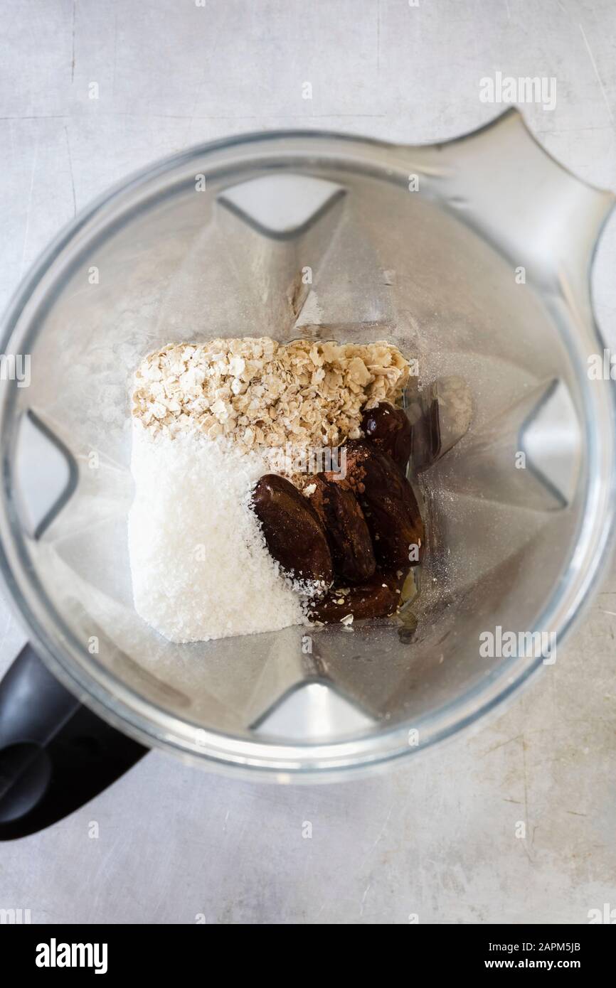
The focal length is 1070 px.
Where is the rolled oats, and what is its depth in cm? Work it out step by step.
Position in the image: (267, 388)
Edge pixels: (132, 394), (405, 384)
Size in the image = sqrt((405 - 132)^2 + (394 - 384)^2) = 273 px
Actual size: about 8.8 cm
Distance = focal length * actual size / size in the image = 1070 * 8.8 / 273 = 34.5 cm
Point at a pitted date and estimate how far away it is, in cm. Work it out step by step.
Position in the image: (291, 529)
Edge pixels: (262, 476), (327, 585)
Size in the image = sqrt((327 - 262)^2 + (585 - 476)^2) = 127 px
Actual size: about 4.0 cm
Distance = focal length * actual size / size in the image = 1070 * 4.0 / 127 = 33.7 cm
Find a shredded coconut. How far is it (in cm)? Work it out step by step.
Position in the image: (202, 541)
Edge pixels: (164, 433), (233, 633)
Size in the image = sqrt((233 - 164)^2 + (633 - 433)^2) = 212 px
Actual size: about 6.6 cm
Distance = focal length * actual size / size in the image = 1070 * 6.6 / 212 = 33.3 cm
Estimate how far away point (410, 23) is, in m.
0.402
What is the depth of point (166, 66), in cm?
39.8
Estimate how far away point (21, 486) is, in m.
0.288
